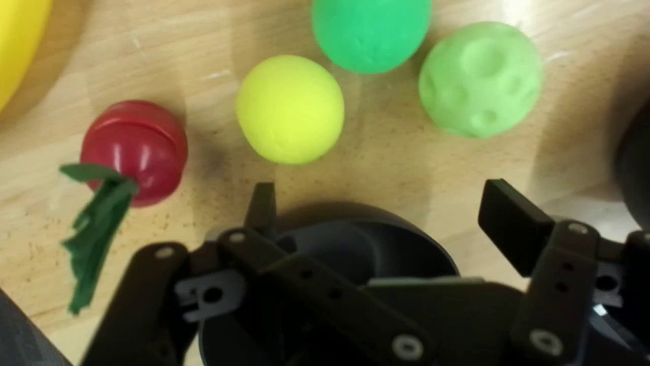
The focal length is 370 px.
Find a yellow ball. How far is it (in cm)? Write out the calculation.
Location: (290, 98)
Endpoints: (290, 55), (290, 163)
Size in the image = 163 − 55 = 108 px
Real size ≈ 5.5 cm
Distance = focal length × real size ÷ size in the image = 370 × 5.5 ÷ 108 = 18.8 cm
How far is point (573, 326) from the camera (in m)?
0.07
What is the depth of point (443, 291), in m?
0.09
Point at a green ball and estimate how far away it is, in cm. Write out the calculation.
Location: (368, 31)
Endpoints: (315, 37), (424, 37)
Size in the image = 424 − 315 = 109 px
Real size ≈ 5.5 cm
Distance = focal length × real size ÷ size in the image = 370 × 5.5 ÷ 109 = 18.7 cm
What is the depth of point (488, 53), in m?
0.19
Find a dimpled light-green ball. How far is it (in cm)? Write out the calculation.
Location: (481, 72)
Endpoints: (454, 33), (509, 128)
Size in the image = √((509 − 454)² + (128 − 33)²) = 110 px
Real size ≈ 6.0 cm
Distance = focal length × real size ÷ size in the image = 370 × 6.0 ÷ 110 = 20.2 cm
